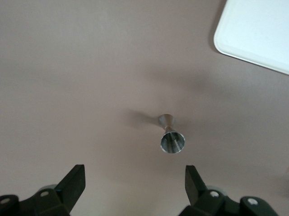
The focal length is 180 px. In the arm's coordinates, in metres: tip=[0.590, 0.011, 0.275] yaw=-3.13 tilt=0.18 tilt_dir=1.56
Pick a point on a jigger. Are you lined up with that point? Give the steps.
Jigger: at (171, 137)
Spot straight below the gripper: (142, 105)
Error right in the picture ≈ 0.063 m
Error up in the picture ≈ -0.054 m
Picture right, in the arm's axes = (cos(yaw), sin(yaw)) = (cos(-3.13), sin(-3.13)) = (-1.000, -0.012)
Picture up, in the arm's axes = (-sin(yaw), cos(yaw)) = (0.012, -1.000)
Move = error right × picture right + error up × picture up = 0.063 × (-1.000, -0.012) + (-0.054) × (0.012, -1.000) = (-0.064, 0.053) m
Goal = tip + move = (0.590, 0.011) + (-0.064, 0.053) = (0.526, 0.064) m
Distance to move = √((-0.064)² + 0.053²) = 0.083 m
Lined up (within 0.02 m)? 0.083 ≥ 0.02, so no
